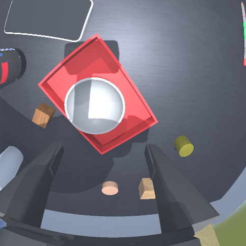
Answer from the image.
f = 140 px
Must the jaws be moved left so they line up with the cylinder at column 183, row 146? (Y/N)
N
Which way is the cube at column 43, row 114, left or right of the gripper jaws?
left
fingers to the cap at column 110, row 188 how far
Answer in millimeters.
227 mm
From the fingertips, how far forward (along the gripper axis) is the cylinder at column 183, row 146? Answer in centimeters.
8.2 cm
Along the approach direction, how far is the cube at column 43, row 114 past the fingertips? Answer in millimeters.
85 mm
